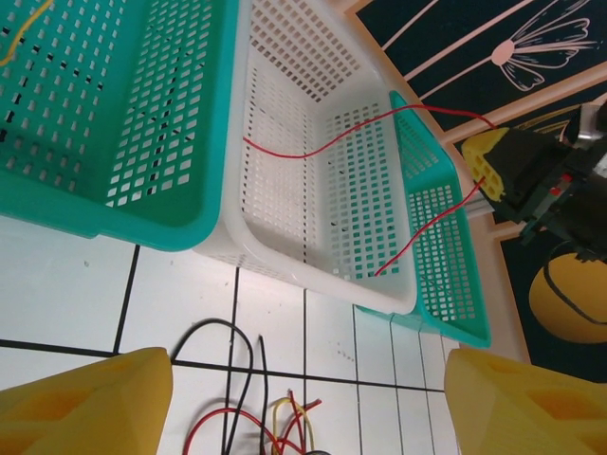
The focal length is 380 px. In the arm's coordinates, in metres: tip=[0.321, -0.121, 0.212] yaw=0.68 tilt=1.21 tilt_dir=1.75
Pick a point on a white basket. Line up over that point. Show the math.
White basket: at (315, 223)
Spot straight below the gripper: (20, 402)
Offset right in the image ≈ 0.252 m
Offset up in the image ≈ 0.221 m
Image right, in the arm's axes = (cos(yaw), sin(yaw)) = (cos(0.68), sin(0.68)) = (0.778, 0.629)
Image up, in the arm's axes = (-sin(yaw), cos(yaw)) = (-0.629, 0.778)
Move = offset right * image right + offset up * image up = 0.252 * (0.778, 0.629) + 0.221 * (-0.629, 0.778) = (0.057, 0.330) m
New position = tip + move = (0.321, -0.121) + (0.057, 0.330) = (0.378, 0.209) m
Distance to move = sqrt(0.057^2 + 0.330^2) = 0.335 m
Lined up before the move (within 0.02 m)? 0.335 >= 0.02, so no
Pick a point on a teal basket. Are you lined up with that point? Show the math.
Teal basket: at (115, 85)
Spot straight below the gripper: (20, 402)
Offset right in the image ≈ -0.011 m, after correcting for the viewing angle (in raw pixels, the point is right of the landing spot)
Offset up in the image ≈ 0.236 m
Image right, in the arm's axes = (cos(yaw), sin(yaw)) = (cos(0.68), sin(0.68)) = (0.778, 0.629)
Image up, in the arm's axes = (-sin(yaw), cos(yaw)) = (-0.629, 0.778)
Move = offset right * image right + offset up * image up = -0.011 * (0.778, 0.629) + 0.236 * (-0.629, 0.778) = (-0.157, 0.177) m
New position = tip + move = (0.321, -0.121) + (-0.157, 0.177) = (0.164, 0.056) m
Distance to move = sqrt((-0.157)^2 + 0.177^2) = 0.237 m
Lined up (within 0.02 m)? 0.237 >= 0.02, so no
